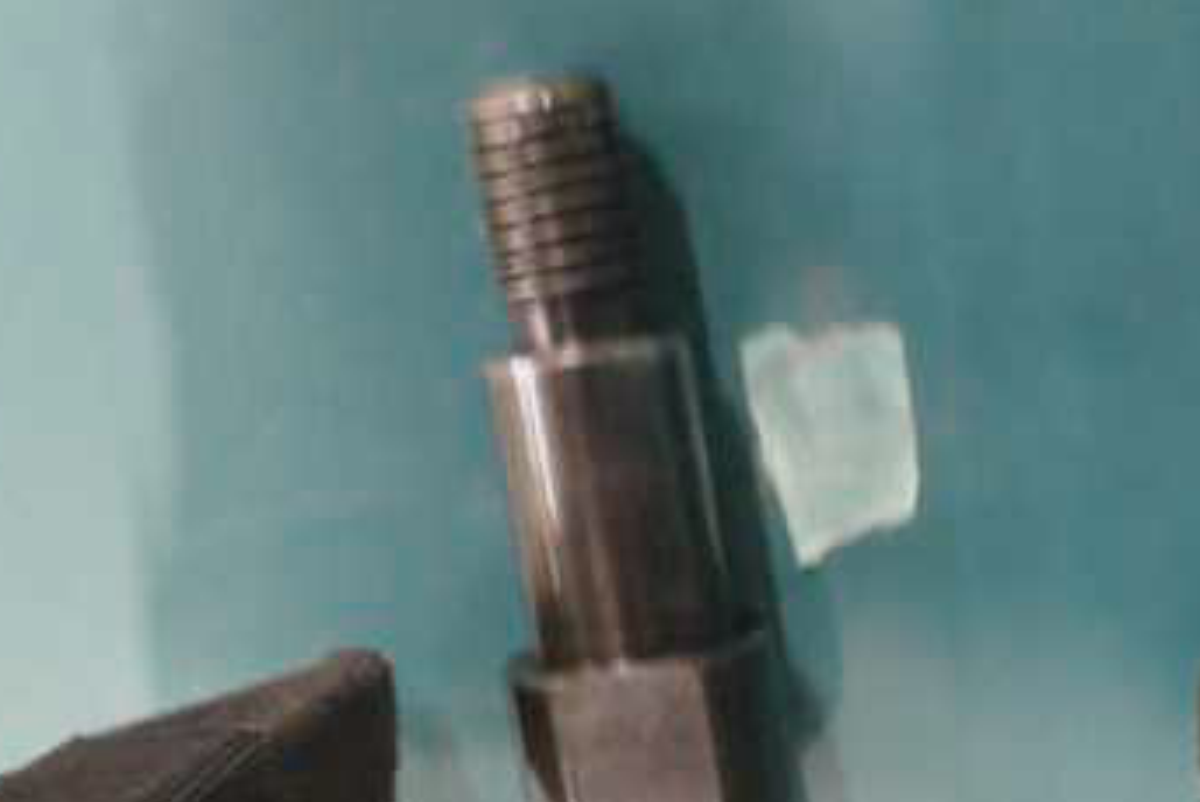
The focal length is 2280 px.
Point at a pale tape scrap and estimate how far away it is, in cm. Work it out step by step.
Position in the image: (834, 439)
Endpoints: (816, 326), (859, 542)
Size in the image = √((859 − 816)² + (542 − 326)²) = 220 px
True size ≈ 1.5 cm
Distance = focal length × true size ÷ size in the image = 2280 × 1.5 ÷ 220 = 15.5 cm
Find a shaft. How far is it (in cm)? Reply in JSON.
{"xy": [617, 551], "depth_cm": 14.4}
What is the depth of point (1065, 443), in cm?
15.1
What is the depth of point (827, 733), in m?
0.160
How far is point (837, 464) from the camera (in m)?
0.153
